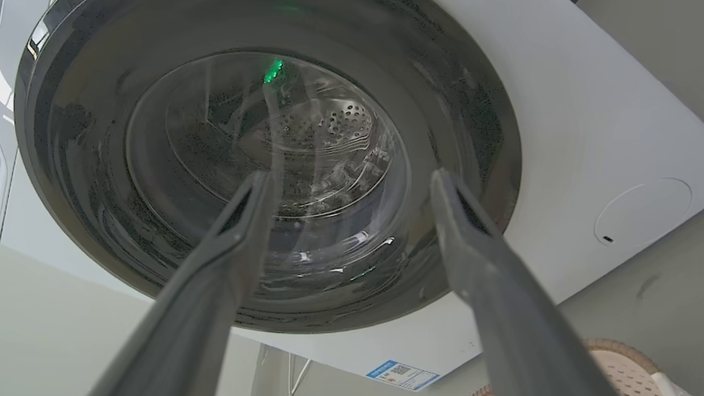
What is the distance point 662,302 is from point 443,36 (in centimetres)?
44.1

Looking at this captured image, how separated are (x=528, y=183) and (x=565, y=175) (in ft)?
0.132

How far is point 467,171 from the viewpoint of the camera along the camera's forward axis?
39.0 cm

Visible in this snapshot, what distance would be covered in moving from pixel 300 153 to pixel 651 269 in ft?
1.545

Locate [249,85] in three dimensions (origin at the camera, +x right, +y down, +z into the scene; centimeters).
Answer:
(-10.8, -11.8, 40.6)

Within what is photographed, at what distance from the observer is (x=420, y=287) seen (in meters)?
0.507

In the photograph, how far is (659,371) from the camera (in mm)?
353

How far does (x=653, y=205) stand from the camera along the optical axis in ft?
1.558

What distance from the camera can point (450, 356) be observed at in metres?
0.680

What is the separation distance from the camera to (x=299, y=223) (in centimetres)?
53.4

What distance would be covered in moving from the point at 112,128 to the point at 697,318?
66.4 centimetres

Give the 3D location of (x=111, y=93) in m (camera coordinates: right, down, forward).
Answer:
(-0.226, -0.098, 0.361)

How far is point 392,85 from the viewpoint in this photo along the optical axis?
0.338 meters

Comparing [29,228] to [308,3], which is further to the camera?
[29,228]

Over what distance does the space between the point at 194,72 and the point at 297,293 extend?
30.6cm

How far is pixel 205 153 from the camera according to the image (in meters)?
0.464

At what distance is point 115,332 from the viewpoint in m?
1.192

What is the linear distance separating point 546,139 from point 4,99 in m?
0.572

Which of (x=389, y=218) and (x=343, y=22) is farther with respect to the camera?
(x=389, y=218)

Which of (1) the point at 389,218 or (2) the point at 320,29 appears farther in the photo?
(1) the point at 389,218

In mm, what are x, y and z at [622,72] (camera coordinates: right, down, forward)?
(251, -117, 362)
